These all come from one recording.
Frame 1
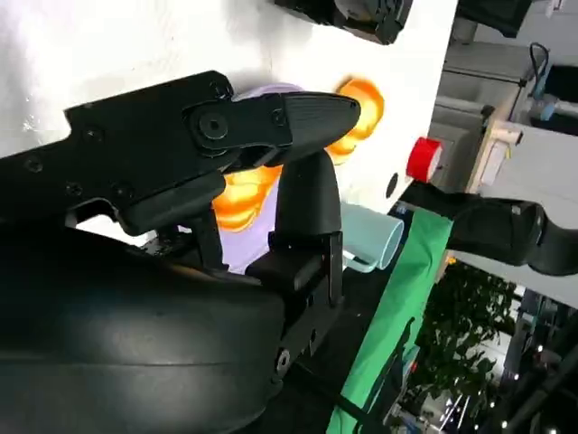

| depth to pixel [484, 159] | 181.9 cm |
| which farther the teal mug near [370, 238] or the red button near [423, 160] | The red button |
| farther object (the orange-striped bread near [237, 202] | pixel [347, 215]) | Pixel [347, 215] |
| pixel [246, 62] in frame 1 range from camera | 27.1 cm |
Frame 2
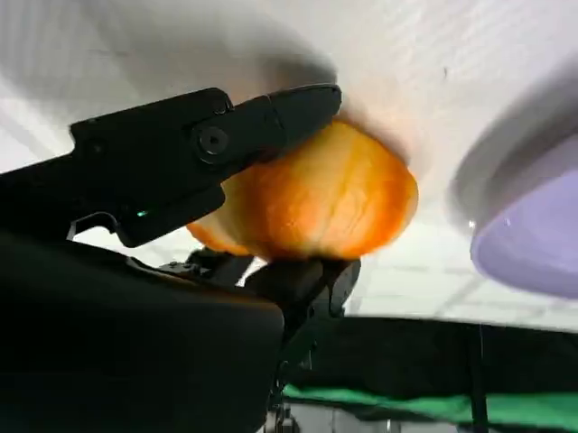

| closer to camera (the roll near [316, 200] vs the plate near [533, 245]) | The roll |
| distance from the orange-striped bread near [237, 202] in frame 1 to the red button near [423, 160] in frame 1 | 59.8 cm |
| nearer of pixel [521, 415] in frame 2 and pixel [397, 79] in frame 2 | Pixel [397, 79] in frame 2 |
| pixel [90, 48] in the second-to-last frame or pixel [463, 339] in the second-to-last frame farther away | Pixel [463, 339] in the second-to-last frame |
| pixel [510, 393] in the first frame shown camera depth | 430.4 cm |
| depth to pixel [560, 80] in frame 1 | 227.1 cm |
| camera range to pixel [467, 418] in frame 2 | 70.6 cm |
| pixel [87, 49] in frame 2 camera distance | 11.8 cm |
